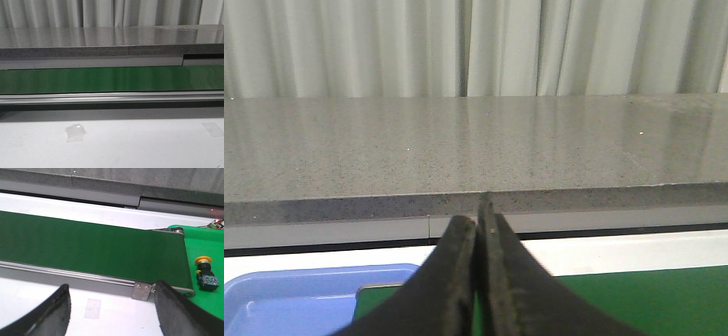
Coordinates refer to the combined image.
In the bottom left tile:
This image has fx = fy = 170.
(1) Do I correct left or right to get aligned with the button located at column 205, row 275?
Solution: right
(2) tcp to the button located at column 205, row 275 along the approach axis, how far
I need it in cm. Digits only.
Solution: 25.0
